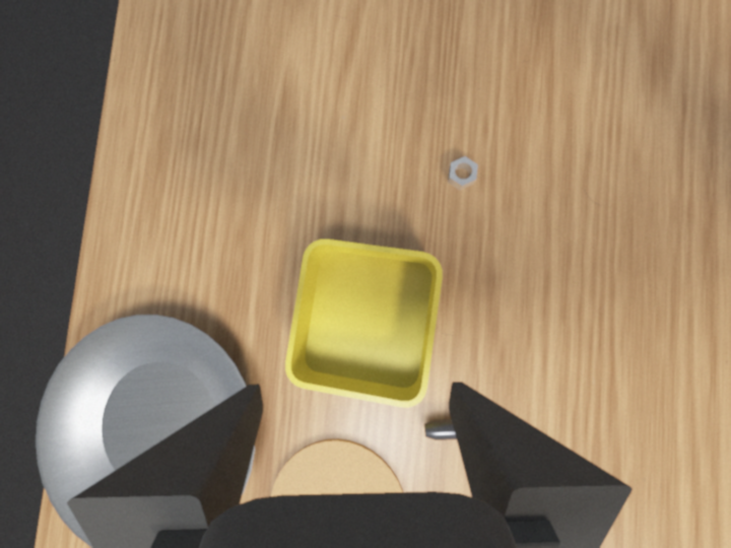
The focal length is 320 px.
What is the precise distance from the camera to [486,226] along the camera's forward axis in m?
0.238

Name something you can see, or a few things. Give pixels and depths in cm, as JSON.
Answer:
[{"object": "plug", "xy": [440, 429], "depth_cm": 21.8}, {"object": "plate", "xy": [124, 400], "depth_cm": 25.5}, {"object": "tray", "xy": [364, 322], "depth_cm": 23.9}, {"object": "nut", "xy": [465, 165], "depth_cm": 23.8}]

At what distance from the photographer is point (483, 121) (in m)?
0.245

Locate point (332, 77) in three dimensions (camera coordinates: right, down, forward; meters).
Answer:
(-0.027, -0.162, 0.261)

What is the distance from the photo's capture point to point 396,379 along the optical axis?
233 millimetres

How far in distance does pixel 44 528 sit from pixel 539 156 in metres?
0.489

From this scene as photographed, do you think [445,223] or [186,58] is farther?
[186,58]

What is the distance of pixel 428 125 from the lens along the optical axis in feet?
0.818

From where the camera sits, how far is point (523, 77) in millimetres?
244

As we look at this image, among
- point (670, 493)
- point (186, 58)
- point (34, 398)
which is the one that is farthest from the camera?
point (34, 398)

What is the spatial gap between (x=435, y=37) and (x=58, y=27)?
1771mm

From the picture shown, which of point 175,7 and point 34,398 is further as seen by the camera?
point 34,398

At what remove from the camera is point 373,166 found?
25.2 cm

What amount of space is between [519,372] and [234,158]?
0.914 ft

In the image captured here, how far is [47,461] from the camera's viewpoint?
24.2 cm

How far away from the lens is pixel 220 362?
234 millimetres

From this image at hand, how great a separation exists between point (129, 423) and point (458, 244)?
29.4cm

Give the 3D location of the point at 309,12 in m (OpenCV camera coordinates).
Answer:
(-0.048, -0.221, 0.269)
